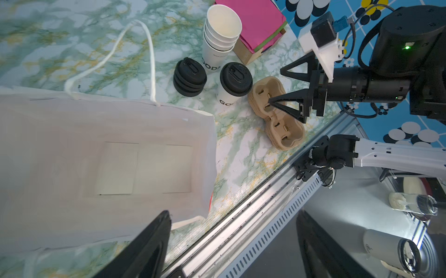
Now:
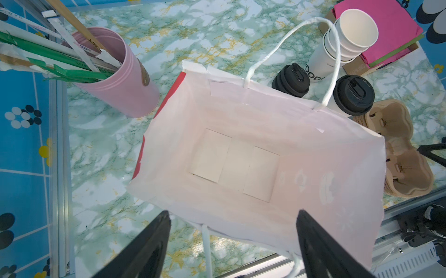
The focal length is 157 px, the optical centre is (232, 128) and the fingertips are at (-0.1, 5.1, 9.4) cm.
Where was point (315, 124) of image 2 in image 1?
[177, 116]
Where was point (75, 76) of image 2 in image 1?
out of view
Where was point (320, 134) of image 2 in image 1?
[188, 122]
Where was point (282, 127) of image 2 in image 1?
[161, 123]
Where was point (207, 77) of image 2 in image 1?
[26, 97]
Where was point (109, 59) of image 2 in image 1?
out of view
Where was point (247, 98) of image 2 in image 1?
[92, 107]
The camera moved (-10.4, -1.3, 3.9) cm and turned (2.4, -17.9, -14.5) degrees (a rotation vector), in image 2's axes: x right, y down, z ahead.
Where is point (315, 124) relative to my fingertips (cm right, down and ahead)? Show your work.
Match in image 1: (177, 116)
Lens distortion: small
Corrected for the turn = (177, 116) rotated by (-2.4, 17.9, 14.5) degrees = (231, 116)
Disparity in x = 231 - 315 = -84 px
Pixels from centre = 231 - 232 = -1 px
Depth = (focal length × move right - pixels from centre × move ahead) / disparity = (157 × (-10.4) - (-1) × 3.9) / (-84) = (-1632.8 - (-3.9)) / (-84) = -1628.9 / (-84) = 19.4 cm
Right of the camera = (x - centre x) × depth / focal length = (315 - 232) × 19.4 / 157 = 10.3 cm
Down from the camera = (y - centre y) × depth / focal length = (124 - 128) × 19.4 / 157 = -0.5 cm
Offset = (right, down, depth) - fingertips = (10.3, -0.5, 19.4) - (-0.1, 5.1, 9.4) = (10.4, -5.6, 10.0) cm
Between the fingers? no
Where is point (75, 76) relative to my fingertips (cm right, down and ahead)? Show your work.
Match in image 1: out of view, so can't triangulate
Depth ≈ 19.9 cm
Right of the camera ≈ -20.1 cm
Down from the camera ≈ -6.2 cm
Offset = (right, down, depth) - fingertips = (-20.1, -6.2, 19.9) - (-0.1, 5.1, 9.4) = (-20.0, -11.3, 10.5) cm
Between the fingers? no
